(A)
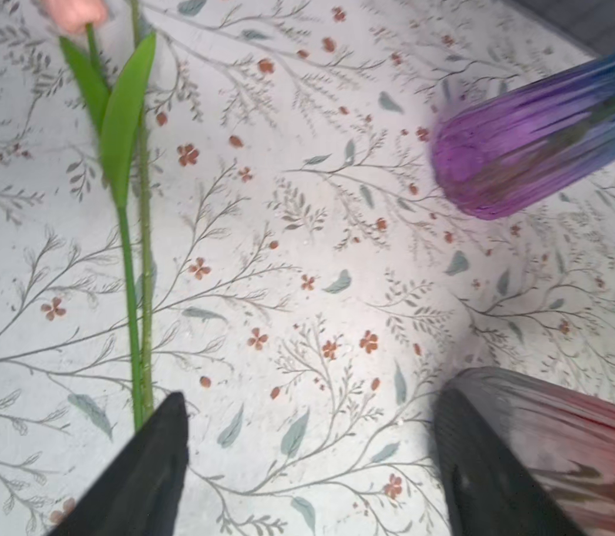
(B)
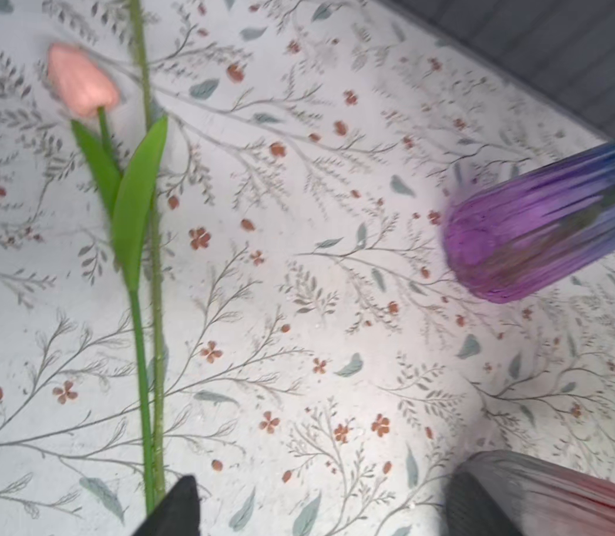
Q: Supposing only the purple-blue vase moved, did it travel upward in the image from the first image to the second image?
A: no
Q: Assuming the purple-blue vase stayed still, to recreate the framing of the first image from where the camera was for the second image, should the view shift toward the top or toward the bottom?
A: toward the bottom
